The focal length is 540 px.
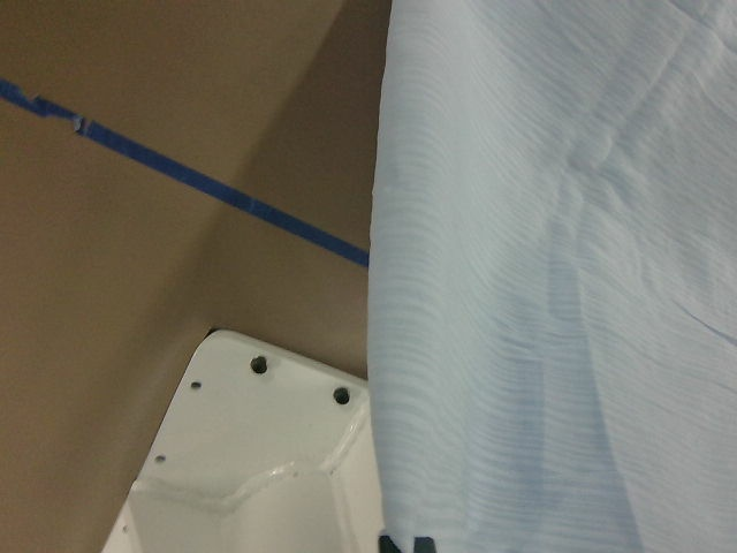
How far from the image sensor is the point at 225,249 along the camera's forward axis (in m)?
0.335

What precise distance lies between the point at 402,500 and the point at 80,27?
28.5 cm

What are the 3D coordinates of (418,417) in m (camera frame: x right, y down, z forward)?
(0.019, 0.053, 0.206)

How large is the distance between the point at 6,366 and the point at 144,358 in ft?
0.269

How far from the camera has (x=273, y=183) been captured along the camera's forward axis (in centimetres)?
32.9

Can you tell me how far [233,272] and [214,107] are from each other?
10.0 cm

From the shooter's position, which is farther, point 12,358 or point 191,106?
point 12,358

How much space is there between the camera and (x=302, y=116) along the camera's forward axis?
1.043 feet

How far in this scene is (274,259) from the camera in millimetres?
344

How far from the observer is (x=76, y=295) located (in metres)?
0.327

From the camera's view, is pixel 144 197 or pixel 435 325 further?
pixel 144 197

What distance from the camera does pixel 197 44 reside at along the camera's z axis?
0.297m

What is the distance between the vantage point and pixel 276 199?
333mm

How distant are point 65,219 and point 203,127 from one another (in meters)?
0.096

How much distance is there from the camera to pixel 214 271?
0.338 meters

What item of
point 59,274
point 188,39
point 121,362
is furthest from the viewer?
point 121,362

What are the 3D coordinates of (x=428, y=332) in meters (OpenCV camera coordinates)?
(0.025, 0.022, 0.226)

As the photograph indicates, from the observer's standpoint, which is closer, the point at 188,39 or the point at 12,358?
the point at 188,39

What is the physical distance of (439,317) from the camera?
0.780 ft

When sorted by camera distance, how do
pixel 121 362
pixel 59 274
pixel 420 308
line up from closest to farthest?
pixel 420 308
pixel 59 274
pixel 121 362

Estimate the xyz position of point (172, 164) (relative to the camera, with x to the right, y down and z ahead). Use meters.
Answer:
(-0.115, -0.068, 0.314)

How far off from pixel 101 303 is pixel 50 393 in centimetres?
7.2

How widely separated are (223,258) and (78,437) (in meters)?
0.158
